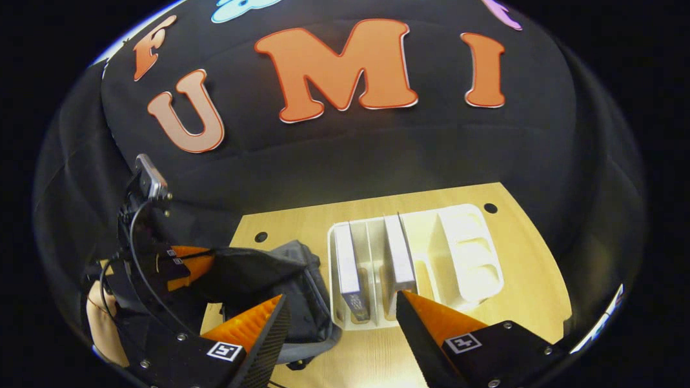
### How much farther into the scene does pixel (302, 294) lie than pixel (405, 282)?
Around 20.7cm.

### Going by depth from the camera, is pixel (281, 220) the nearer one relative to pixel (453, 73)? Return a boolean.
False

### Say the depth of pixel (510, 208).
Around 62.2cm.

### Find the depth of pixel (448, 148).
Around 60.9cm.

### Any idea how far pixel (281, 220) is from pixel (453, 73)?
Around 84.3cm.

